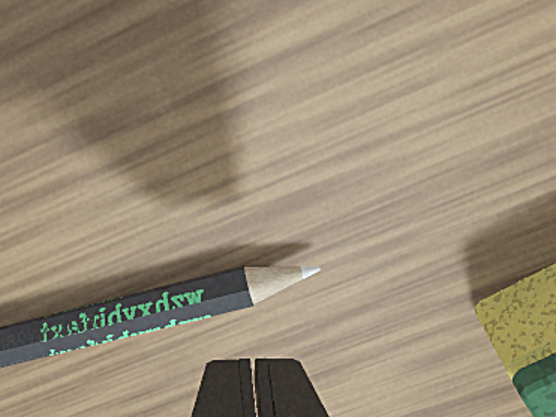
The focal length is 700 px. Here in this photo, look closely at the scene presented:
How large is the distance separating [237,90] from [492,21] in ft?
0.15

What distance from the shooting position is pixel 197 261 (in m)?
0.15

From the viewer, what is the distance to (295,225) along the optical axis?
5.83 inches

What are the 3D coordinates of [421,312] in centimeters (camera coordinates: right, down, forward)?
(3.3, 2.4, 16.7)

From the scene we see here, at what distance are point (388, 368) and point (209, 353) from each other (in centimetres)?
4.5

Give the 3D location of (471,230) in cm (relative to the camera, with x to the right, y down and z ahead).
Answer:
(4.1, 0.5, 15.5)

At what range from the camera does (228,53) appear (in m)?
0.12

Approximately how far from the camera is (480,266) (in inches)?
6.35

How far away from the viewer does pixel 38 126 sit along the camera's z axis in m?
0.13

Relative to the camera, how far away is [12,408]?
0.551 ft

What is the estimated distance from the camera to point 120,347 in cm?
16.1

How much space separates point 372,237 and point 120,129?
5.8cm

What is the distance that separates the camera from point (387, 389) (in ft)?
0.59
